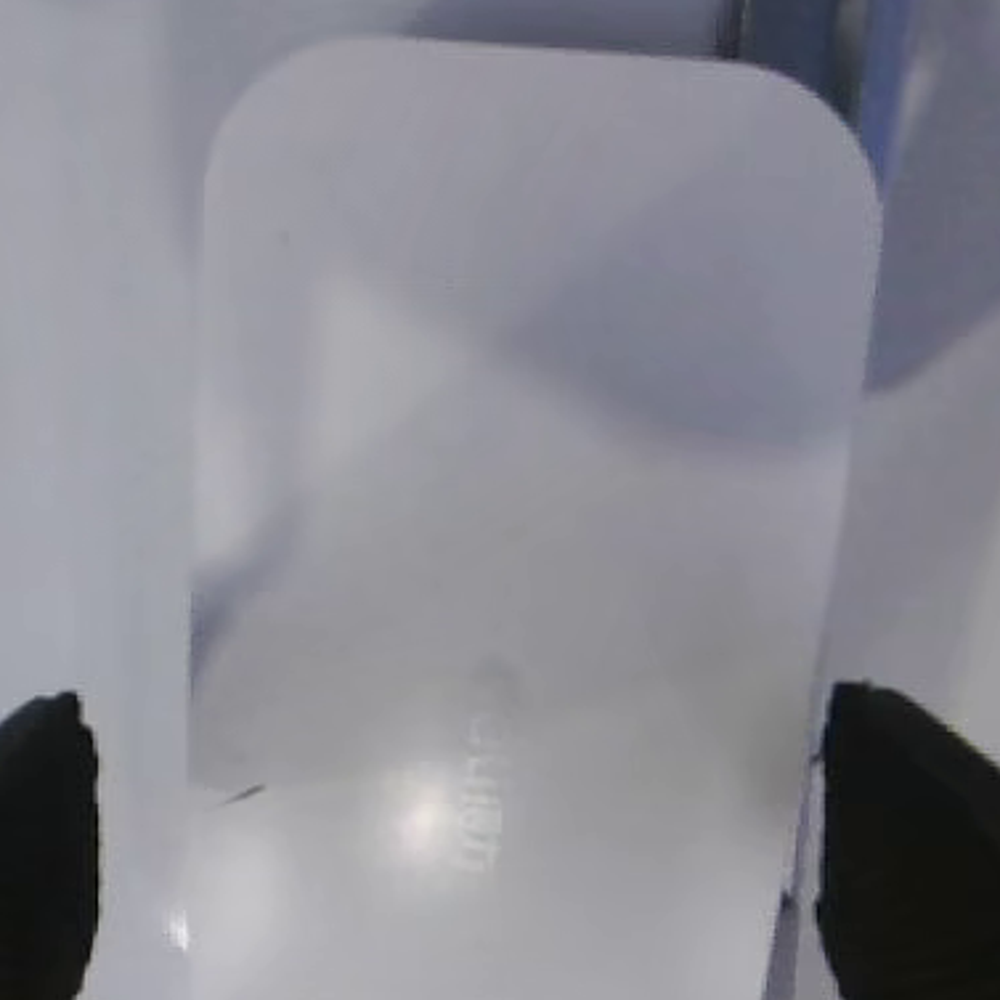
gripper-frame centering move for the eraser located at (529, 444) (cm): 0.8 to the right / 2.8 up
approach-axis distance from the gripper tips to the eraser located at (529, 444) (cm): 1.4
